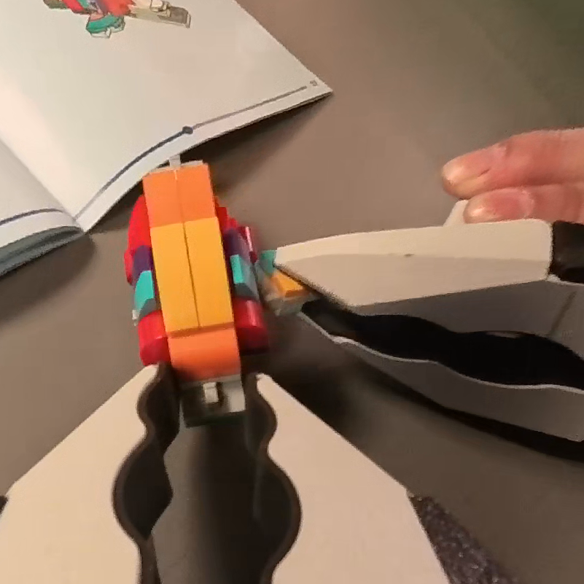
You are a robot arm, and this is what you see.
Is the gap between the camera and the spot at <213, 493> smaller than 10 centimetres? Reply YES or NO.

NO.

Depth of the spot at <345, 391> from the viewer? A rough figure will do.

18 centimetres.

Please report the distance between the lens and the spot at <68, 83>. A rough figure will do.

19 centimetres.

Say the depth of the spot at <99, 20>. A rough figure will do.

21 centimetres.

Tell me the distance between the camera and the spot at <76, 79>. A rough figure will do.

20 centimetres.

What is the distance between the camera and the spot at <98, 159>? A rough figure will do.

19 centimetres.

